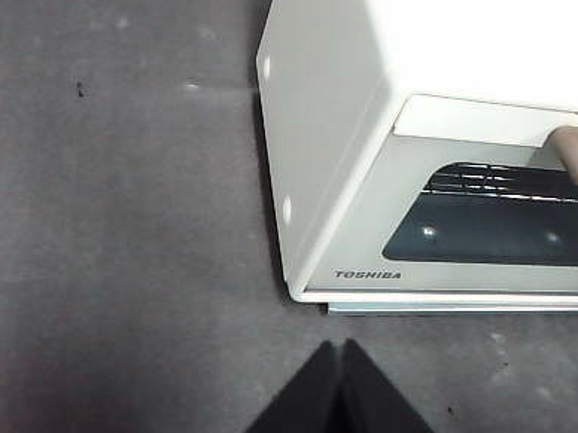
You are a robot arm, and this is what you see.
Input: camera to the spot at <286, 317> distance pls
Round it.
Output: 42 centimetres
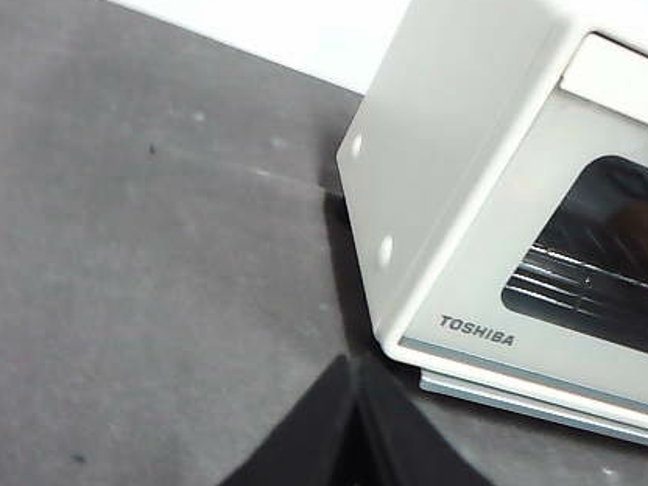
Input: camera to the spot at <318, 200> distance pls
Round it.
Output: 51 centimetres
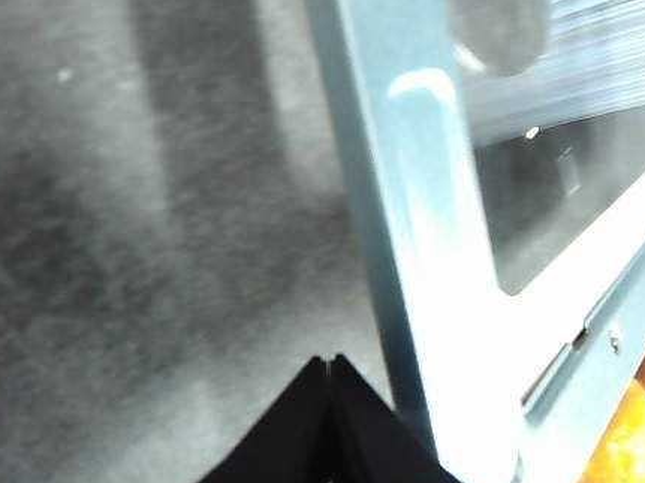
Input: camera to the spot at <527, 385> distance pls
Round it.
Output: 16 centimetres
